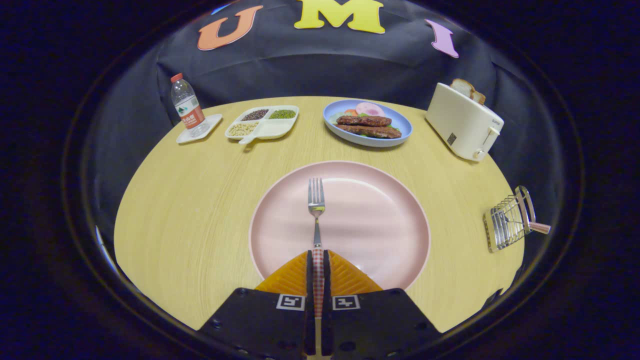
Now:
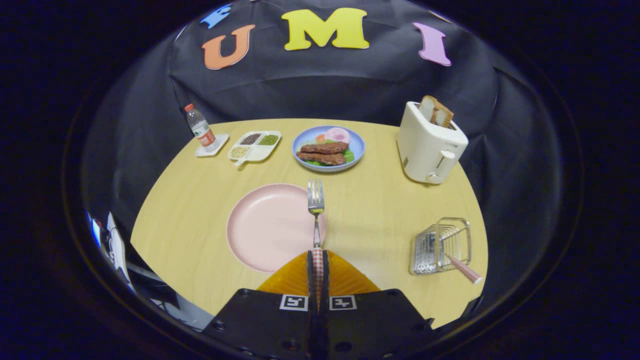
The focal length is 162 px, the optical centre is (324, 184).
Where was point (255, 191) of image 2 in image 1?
[290, 174]
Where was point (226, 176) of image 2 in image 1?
[225, 162]
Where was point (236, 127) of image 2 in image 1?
[230, 108]
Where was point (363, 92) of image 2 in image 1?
[378, 73]
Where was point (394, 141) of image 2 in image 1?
[425, 121]
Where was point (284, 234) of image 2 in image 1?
[363, 240]
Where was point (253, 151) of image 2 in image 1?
[264, 126]
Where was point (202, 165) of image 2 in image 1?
[190, 152]
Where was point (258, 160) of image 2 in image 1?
[275, 137]
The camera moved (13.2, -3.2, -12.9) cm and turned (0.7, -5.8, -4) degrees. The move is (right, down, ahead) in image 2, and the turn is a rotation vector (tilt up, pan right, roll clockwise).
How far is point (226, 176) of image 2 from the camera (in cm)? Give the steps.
Same point in image 1: (225, 162)
Lens distortion: too large to triangulate
Estimated depth ≈ 41.3 cm
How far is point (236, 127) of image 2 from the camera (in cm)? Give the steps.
Same point in image 1: (230, 108)
Lens distortion: too large to triangulate
Estimated depth ≈ 60.7 cm
